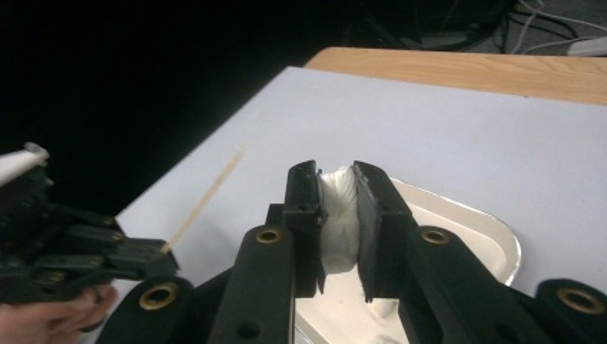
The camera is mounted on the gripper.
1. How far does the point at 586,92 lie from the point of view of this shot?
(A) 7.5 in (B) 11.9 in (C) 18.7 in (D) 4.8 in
(B) 11.9 in
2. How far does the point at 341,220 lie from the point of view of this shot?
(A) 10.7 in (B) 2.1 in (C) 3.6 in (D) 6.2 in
(C) 3.6 in
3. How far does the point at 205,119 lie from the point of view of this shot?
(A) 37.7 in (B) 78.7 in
(A) 37.7 in
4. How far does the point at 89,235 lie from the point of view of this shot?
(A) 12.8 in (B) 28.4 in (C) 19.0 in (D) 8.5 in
(D) 8.5 in
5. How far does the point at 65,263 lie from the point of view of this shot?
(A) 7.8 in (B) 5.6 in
(A) 7.8 in
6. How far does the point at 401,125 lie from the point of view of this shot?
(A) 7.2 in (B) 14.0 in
(B) 14.0 in
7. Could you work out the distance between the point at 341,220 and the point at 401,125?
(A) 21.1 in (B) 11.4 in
(B) 11.4 in
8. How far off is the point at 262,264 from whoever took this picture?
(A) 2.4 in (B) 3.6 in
(A) 2.4 in
